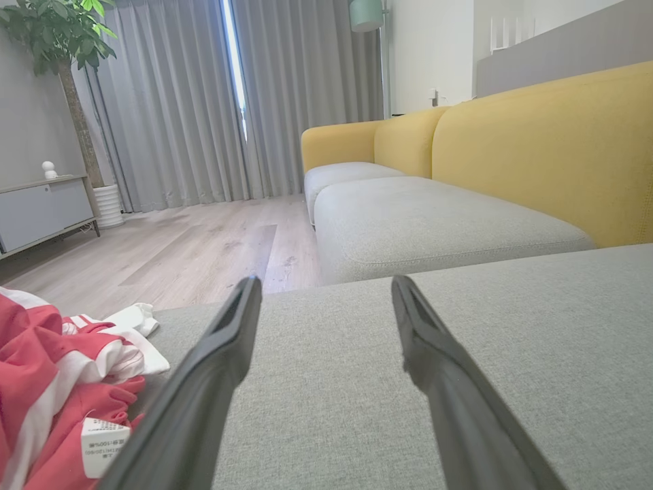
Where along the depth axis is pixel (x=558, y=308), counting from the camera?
33.4 centimeters

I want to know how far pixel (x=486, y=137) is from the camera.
117.5 centimeters

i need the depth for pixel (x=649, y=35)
87.7 centimeters

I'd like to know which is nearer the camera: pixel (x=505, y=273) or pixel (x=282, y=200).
pixel (x=505, y=273)

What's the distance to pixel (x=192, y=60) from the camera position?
337.9 centimeters

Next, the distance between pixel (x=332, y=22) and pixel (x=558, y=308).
383.6 centimeters

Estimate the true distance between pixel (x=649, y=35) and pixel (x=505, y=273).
98.9 centimeters

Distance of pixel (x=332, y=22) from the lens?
339.1 centimeters

